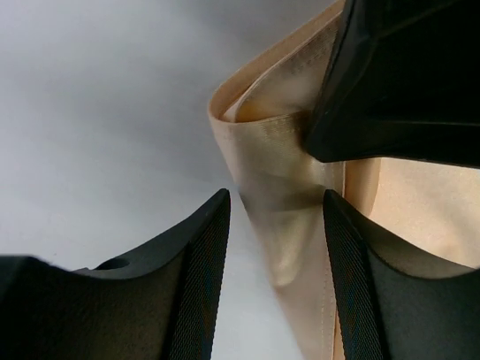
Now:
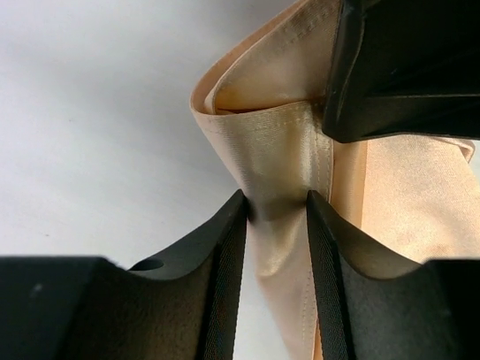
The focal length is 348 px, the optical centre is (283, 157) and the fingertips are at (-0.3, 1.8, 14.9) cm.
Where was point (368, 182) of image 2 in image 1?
[380, 189]
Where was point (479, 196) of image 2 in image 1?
out of view
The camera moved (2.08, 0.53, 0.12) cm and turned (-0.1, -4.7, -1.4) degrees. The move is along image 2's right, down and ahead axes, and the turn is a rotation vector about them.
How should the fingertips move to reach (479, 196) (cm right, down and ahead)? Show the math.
In image 1: out of view, so can't triangulate
Estimated depth: about 14.9 cm
Right of the camera = (x - centre x) * depth / focal length = (479 - 283) * 14.9 / 348 = 8.4 cm
Down from the camera = (y - centre y) * depth / focal length = (196 - 157) * 14.9 / 348 = 1.7 cm
From the fingertips = (right, down, depth) - fingertips = (8.4, 1.7, 14.9) - (-0.3, 1.8, 14.9) = (8.7, -0.1, 0.0) cm
If I closed now, would that point be between the fingertips? no
